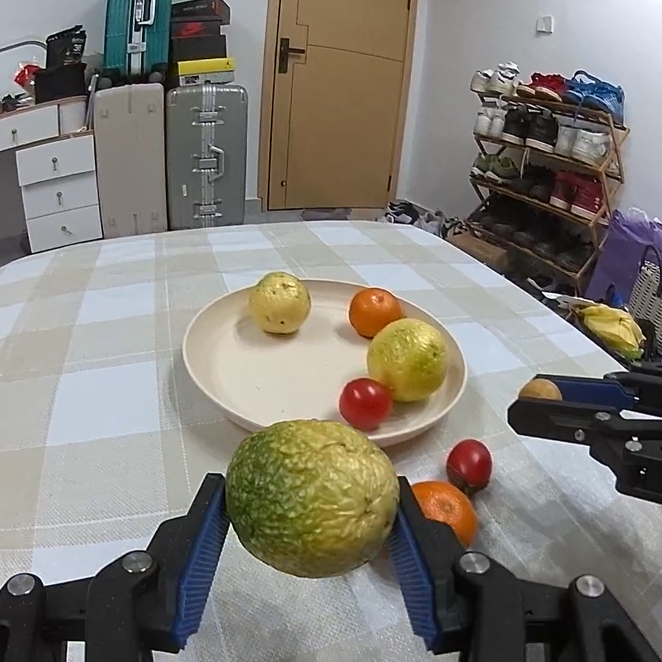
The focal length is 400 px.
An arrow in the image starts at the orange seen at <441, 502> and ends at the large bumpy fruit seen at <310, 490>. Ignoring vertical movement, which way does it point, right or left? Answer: left
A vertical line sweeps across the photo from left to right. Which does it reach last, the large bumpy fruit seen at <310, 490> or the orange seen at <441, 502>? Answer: the orange
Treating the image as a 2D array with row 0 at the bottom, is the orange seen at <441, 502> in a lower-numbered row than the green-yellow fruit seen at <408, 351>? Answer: yes
